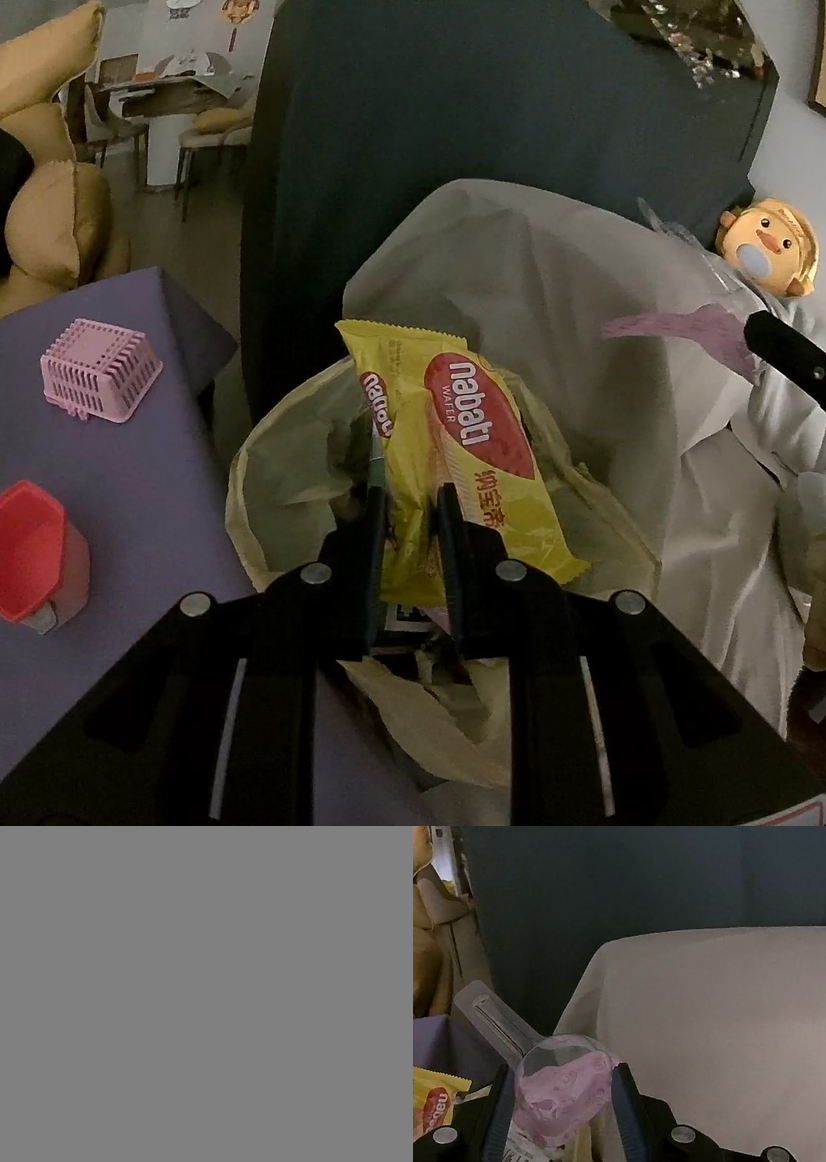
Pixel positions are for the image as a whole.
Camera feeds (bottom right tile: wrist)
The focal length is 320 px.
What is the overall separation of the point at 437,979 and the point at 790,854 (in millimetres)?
723

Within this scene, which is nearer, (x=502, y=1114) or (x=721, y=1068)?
(x=502, y=1114)

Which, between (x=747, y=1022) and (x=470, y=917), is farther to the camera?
(x=470, y=917)

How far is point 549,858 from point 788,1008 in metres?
0.316

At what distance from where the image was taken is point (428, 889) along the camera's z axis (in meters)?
1.763

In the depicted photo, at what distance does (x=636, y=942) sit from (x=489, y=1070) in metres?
0.372

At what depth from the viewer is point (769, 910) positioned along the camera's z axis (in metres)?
0.424

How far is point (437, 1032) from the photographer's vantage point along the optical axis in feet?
1.494

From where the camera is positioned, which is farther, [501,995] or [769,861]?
[501,995]

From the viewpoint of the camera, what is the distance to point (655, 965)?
279mm

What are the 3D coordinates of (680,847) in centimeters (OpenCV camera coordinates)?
(8.3, -18.3, 37.9)

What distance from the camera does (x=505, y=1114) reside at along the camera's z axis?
9.4 cm

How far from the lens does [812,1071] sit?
19.6 centimetres

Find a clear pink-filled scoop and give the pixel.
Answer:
[562,1087]

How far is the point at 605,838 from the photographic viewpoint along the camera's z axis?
1.205 ft

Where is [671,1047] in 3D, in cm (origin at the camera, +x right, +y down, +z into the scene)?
(3.1, 3.1, 19.2)

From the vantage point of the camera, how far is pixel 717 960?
10.83 inches

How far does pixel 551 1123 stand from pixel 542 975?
13.49 inches
